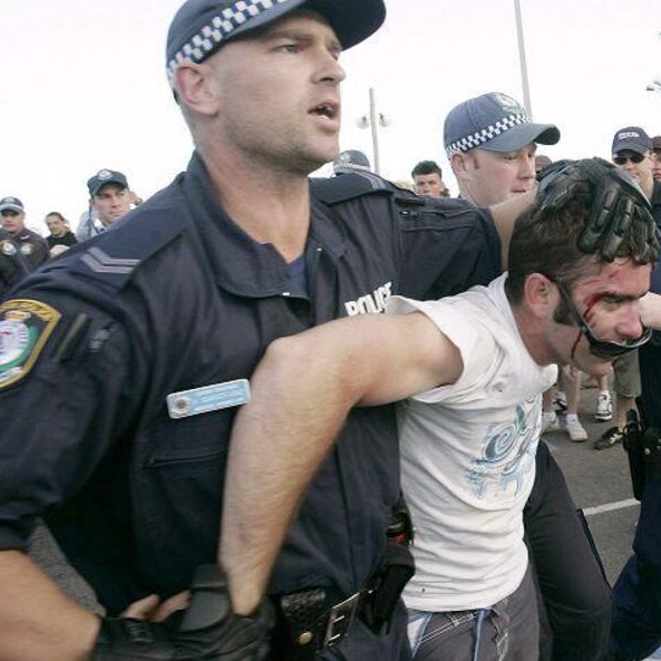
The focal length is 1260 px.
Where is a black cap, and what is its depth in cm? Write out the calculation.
Pixel: (493, 126)
Opposite edges: (444, 125), (559, 129)
Span in the image = √((559 − 444)² + (129 − 125)²) = 115 px
Actual span ≈ 24.2 cm
Distance from the camera = focal length × actual span ÷ span in the image = 1260 × 24.2 ÷ 115 = 265.1 cm
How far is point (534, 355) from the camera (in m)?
1.738
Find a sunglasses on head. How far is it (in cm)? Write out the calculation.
Pixel: (595, 341)
Opposite edges: (545, 276), (632, 350)
Span in the image = √((632 − 545)² + (350 − 276)²) = 114 px
Actual span ≈ 15.7 cm
Distance from the camera = focal length × actual span ÷ span in the image = 1260 × 15.7 ÷ 114 = 173.5 cm
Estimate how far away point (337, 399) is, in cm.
149.5
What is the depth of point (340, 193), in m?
1.764
